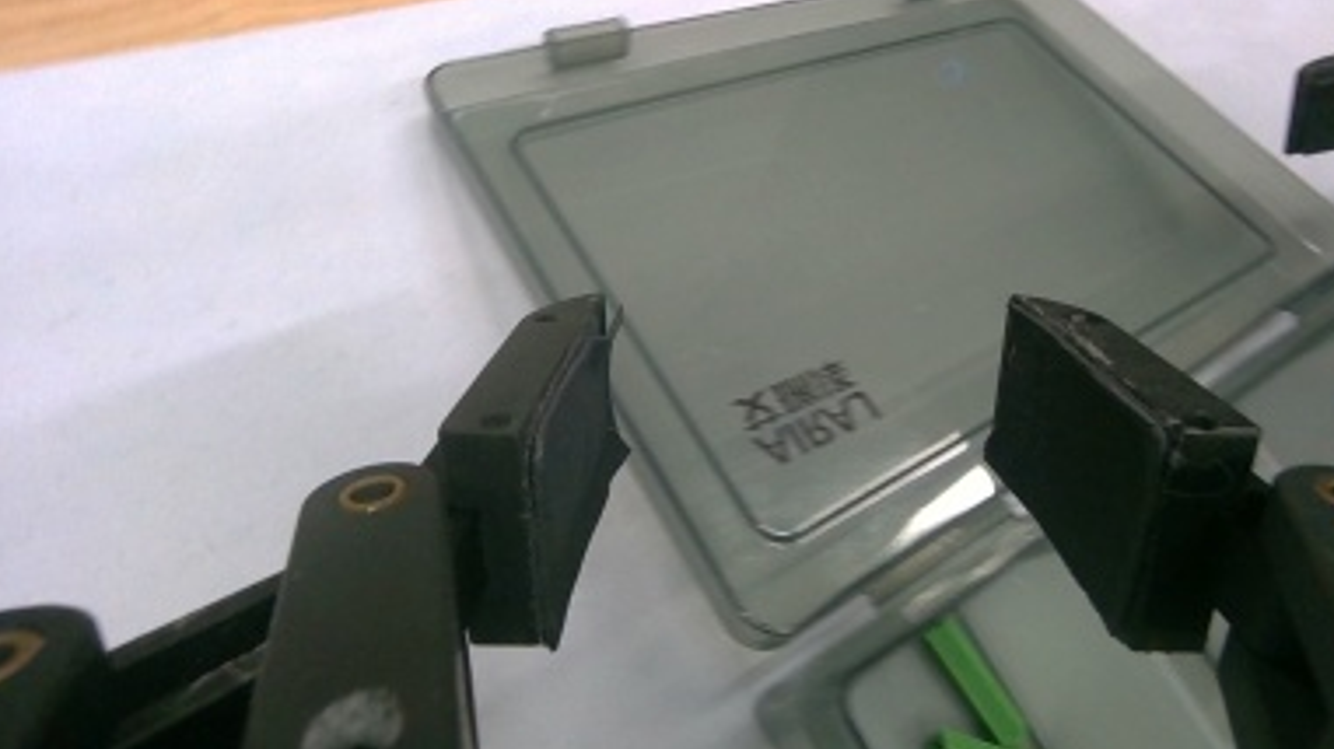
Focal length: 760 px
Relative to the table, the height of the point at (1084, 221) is 0.0 cm.
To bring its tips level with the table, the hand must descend 4.8 cm.
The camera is 14.2 cm above the table.
